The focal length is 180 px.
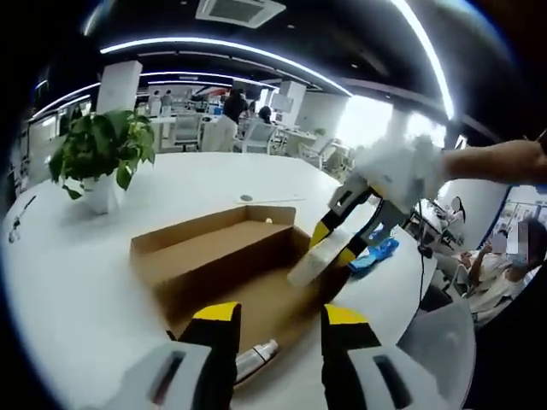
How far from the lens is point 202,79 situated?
4343 millimetres

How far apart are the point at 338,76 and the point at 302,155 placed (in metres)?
2.87

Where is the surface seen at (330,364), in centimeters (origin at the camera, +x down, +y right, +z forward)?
(6.6, 2.3, 6.2)

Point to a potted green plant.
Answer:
[98, 158]

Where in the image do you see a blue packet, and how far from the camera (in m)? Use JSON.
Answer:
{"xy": [373, 254], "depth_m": 0.447}

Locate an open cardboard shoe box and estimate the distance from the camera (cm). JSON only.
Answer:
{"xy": [214, 256], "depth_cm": 25.8}

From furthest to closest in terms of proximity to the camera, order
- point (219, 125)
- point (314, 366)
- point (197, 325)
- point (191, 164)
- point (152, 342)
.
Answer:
point (219, 125) > point (191, 164) > point (314, 366) > point (152, 342) > point (197, 325)

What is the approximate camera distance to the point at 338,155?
3835 millimetres

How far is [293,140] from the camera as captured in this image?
3757 millimetres

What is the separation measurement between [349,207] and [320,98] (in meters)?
5.84

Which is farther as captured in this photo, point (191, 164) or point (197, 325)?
point (191, 164)

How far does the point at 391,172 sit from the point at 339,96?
17.944 ft

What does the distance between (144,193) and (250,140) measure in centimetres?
216.6

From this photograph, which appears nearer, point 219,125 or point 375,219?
point 375,219

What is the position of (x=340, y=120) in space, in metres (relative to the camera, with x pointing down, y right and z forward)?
(-2.819, 1.626, 4.189)

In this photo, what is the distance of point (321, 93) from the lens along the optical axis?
172.54 inches

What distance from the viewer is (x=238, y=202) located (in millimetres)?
555

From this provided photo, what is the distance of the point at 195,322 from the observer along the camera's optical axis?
0.249 feet

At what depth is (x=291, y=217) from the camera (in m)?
0.38

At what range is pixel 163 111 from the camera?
3235 mm
